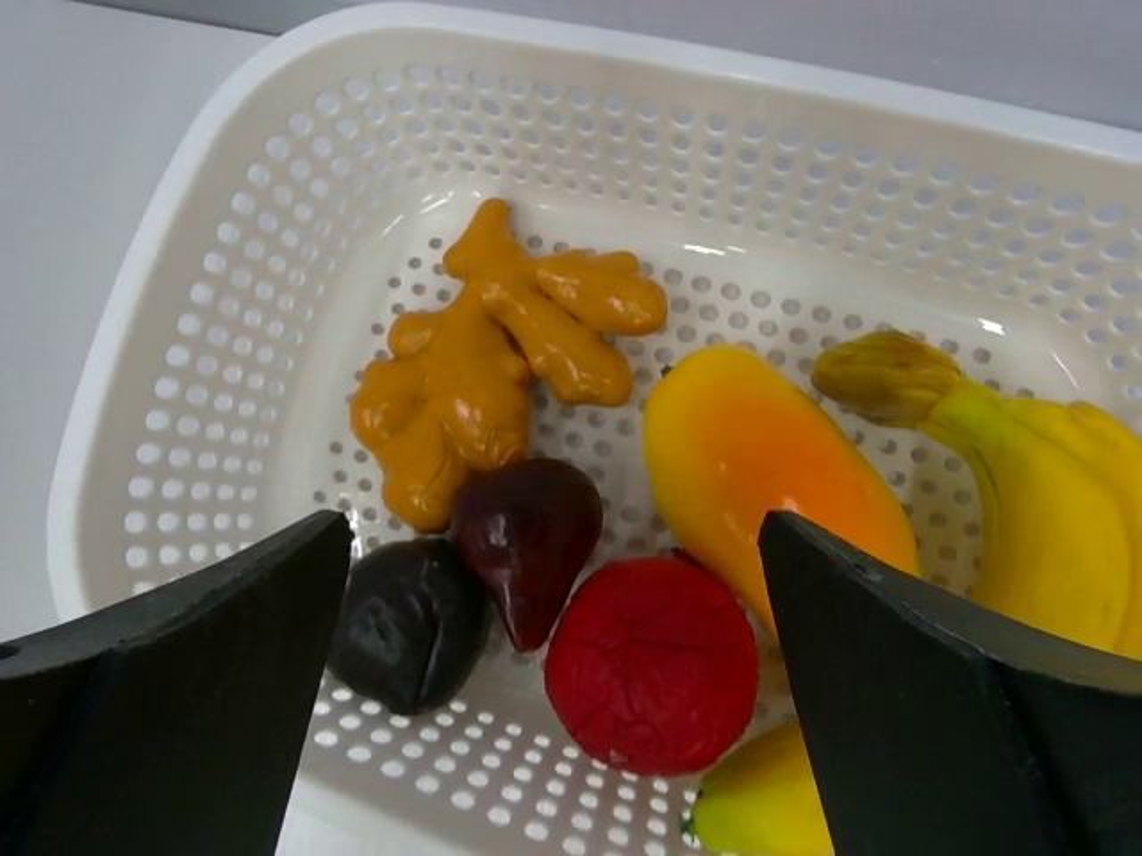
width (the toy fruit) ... 6.6 centimetres
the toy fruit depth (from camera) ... 20.3 centimetres
